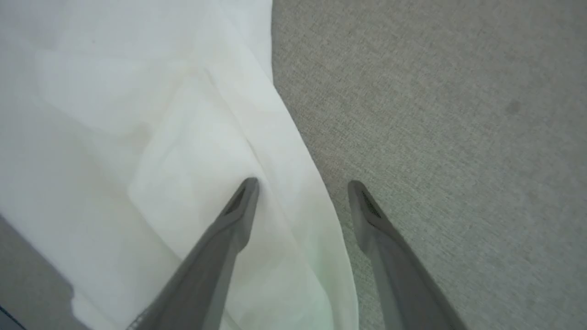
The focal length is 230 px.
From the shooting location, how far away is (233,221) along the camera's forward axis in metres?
0.083

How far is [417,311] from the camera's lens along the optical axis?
0.182 ft
